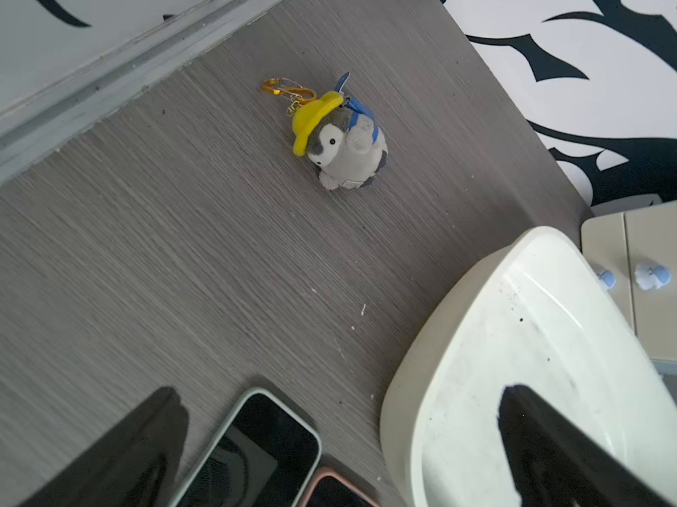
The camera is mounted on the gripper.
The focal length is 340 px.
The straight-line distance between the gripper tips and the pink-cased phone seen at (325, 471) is 0.202 meters.
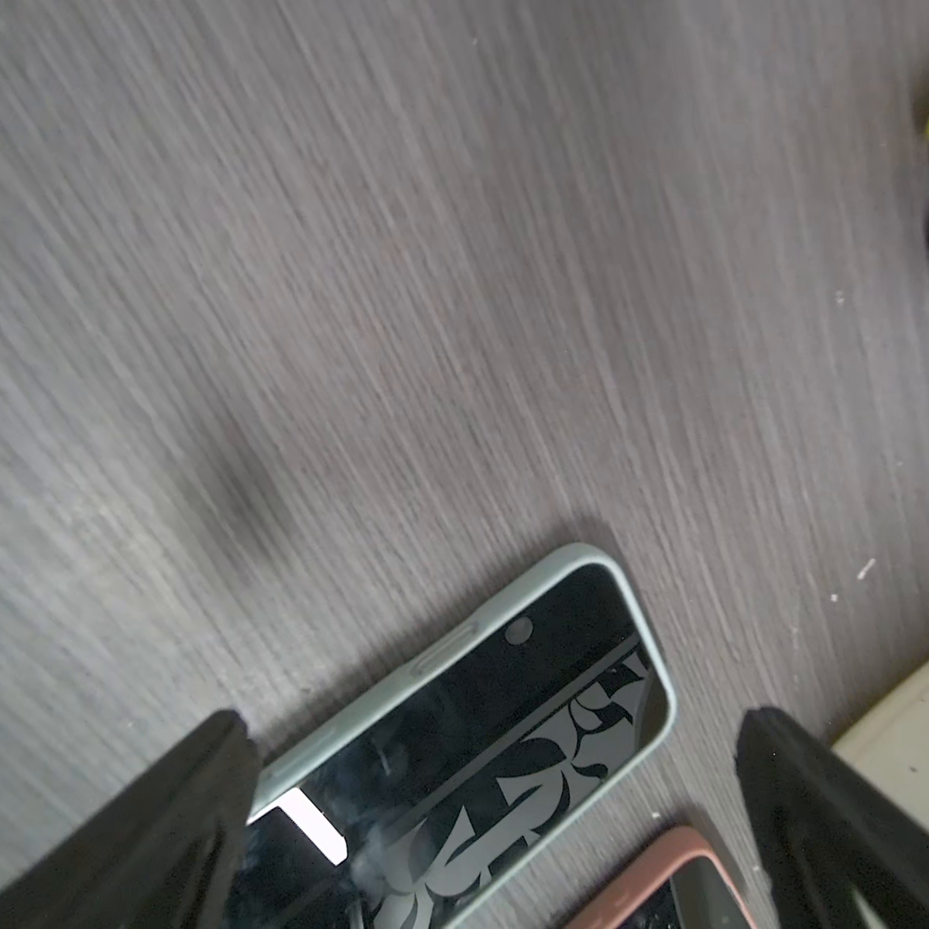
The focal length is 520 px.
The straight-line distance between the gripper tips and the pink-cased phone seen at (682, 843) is 0.142 meters.
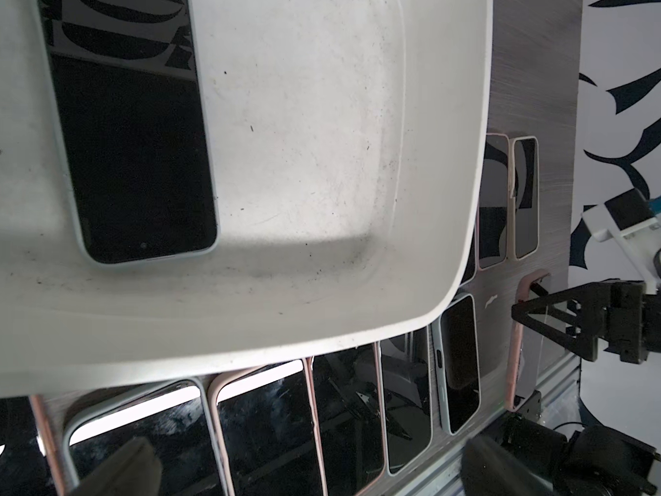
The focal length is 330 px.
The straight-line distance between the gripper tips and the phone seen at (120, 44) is 0.201 meters.
